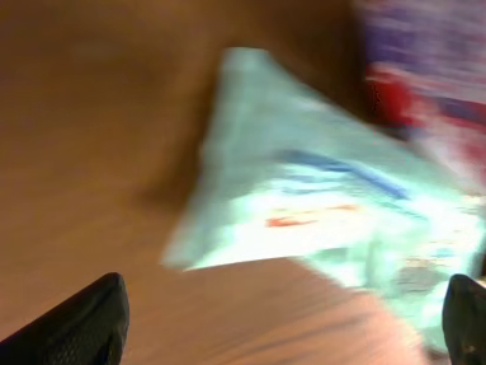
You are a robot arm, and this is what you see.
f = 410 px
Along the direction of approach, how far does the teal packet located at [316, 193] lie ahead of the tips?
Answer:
59 mm
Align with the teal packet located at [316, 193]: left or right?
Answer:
right
